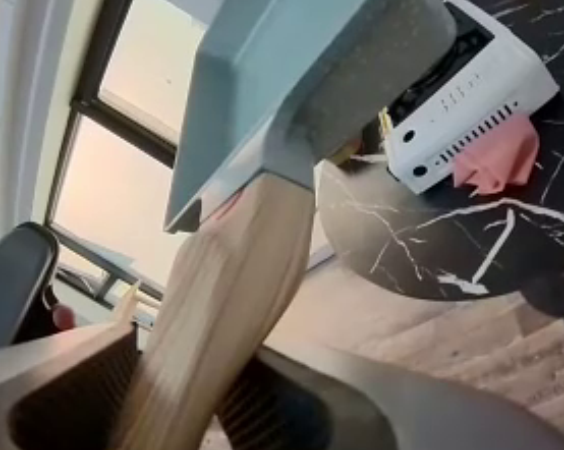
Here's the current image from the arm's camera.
[request] Point to the white stove, then give the depth in meters. Not visible? Then just say "none".
[reply] <461, 96>, 0.4 metres
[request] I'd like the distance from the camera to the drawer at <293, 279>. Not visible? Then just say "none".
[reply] none
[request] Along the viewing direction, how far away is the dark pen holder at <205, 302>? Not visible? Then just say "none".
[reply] none
